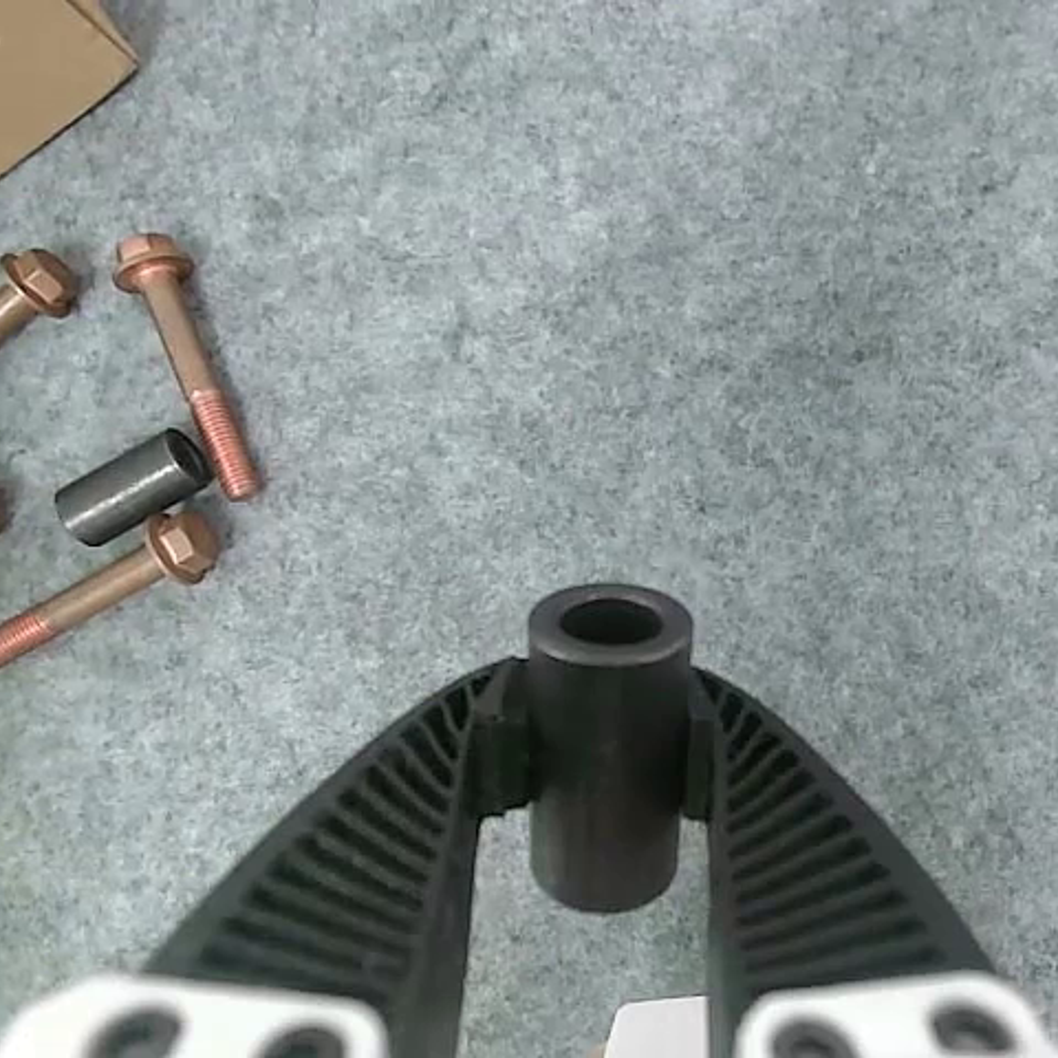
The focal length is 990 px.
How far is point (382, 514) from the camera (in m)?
0.264
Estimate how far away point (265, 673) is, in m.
0.262
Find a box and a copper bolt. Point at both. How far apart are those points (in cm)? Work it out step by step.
Box: pixel (20, 67), depth ≈ 25.6 cm
Copper bolt: pixel (153, 265), depth ≈ 26.3 cm
Difference across the image ≈ 6.0 cm
Depth difference = 26.3 − 25.6 = 0.7 cm
Straight-line distance = √(difference across the image² + depth difference²) = √(6.0² + 0.7²) = 6.0 cm
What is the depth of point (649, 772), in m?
0.123
